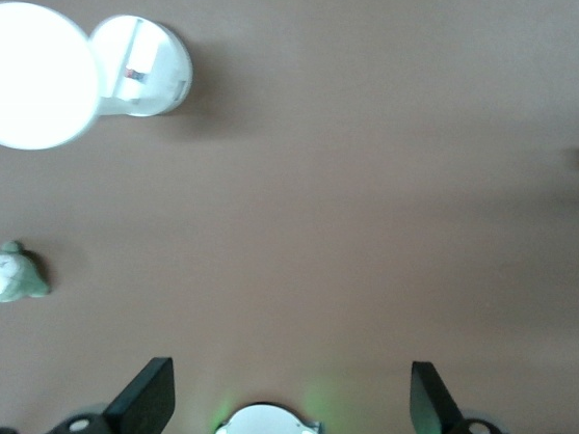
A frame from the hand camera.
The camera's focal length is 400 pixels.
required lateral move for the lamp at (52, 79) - Left
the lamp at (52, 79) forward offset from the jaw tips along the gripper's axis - 18 cm
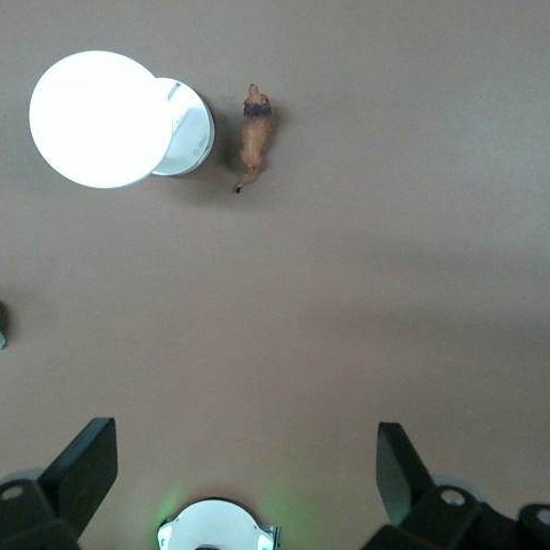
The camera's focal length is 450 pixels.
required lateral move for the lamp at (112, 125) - Left
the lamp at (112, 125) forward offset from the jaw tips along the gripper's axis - 23 cm
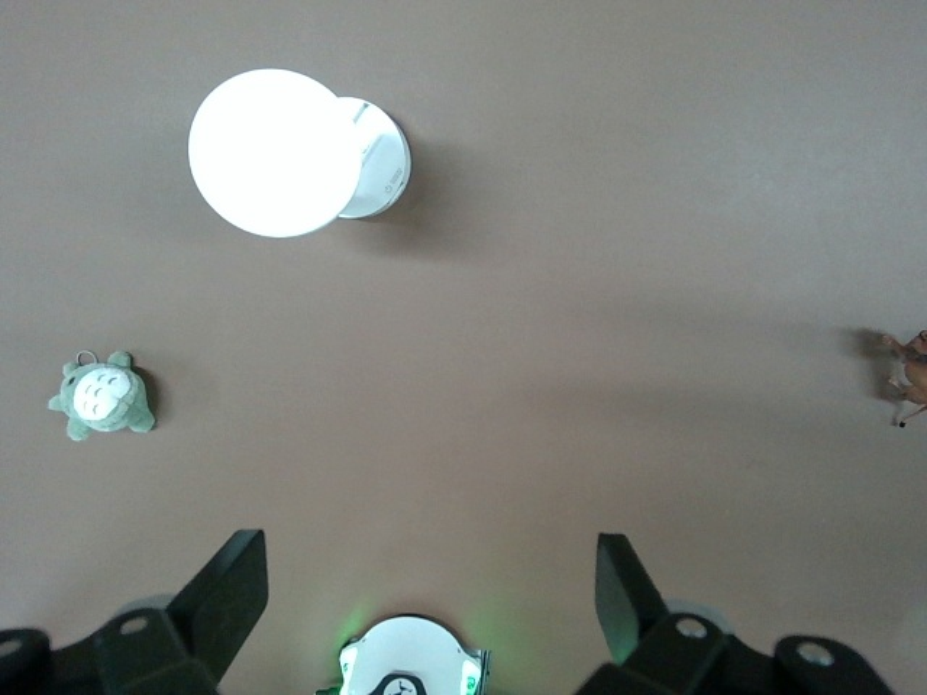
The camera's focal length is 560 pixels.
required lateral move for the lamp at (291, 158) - Left
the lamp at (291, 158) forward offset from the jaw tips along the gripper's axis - 24 cm
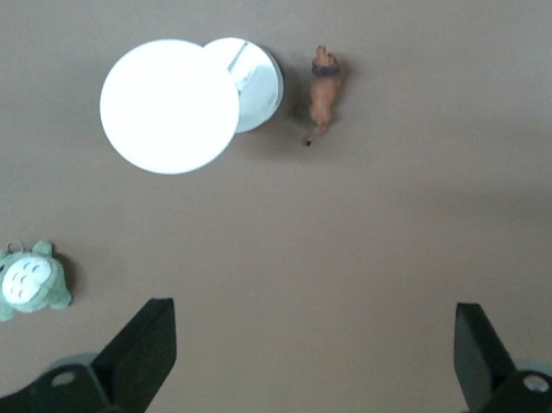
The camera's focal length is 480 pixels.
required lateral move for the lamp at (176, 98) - Left
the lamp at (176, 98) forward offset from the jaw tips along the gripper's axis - 25 cm
